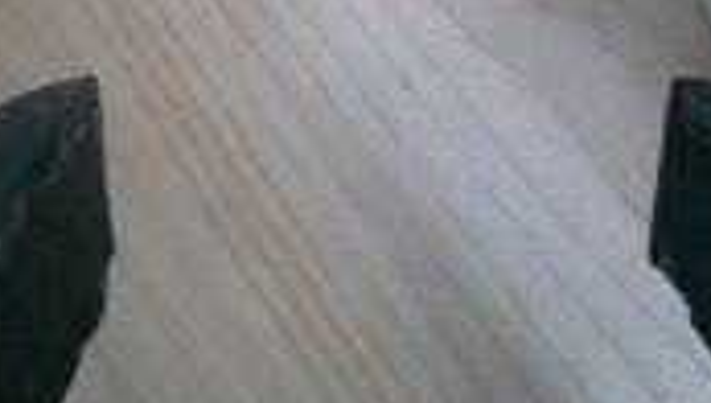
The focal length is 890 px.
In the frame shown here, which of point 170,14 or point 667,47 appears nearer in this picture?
point 667,47

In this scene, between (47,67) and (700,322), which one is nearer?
(700,322)

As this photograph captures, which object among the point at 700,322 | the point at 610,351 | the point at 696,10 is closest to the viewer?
the point at 700,322

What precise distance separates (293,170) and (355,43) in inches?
1.24

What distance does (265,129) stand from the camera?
187mm

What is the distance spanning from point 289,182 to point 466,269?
0.129ft

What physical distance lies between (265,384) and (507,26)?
0.087 metres

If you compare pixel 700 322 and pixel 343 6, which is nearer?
pixel 700 322

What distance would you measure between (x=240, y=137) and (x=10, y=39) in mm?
66

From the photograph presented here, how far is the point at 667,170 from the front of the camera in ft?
0.327

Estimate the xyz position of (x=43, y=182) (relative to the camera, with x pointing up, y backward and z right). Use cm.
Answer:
(0.2, -7.8, -2.8)

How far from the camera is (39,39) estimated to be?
0.669ft

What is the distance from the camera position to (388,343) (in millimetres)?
168

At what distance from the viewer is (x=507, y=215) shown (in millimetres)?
172

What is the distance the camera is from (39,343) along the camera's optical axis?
0.255 ft

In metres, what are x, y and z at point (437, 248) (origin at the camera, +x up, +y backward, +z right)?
(-0.009, -0.172, 0.015)

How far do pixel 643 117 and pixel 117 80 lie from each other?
112 millimetres

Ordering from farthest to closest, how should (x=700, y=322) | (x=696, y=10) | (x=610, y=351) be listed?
(x=696, y=10)
(x=610, y=351)
(x=700, y=322)

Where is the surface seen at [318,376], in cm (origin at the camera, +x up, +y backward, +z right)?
(-3.1, -16.7, -0.7)

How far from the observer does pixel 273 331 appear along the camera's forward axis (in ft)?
0.563

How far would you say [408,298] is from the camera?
0.557 feet

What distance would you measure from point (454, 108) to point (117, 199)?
7.2cm

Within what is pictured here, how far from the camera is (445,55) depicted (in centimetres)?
18.6
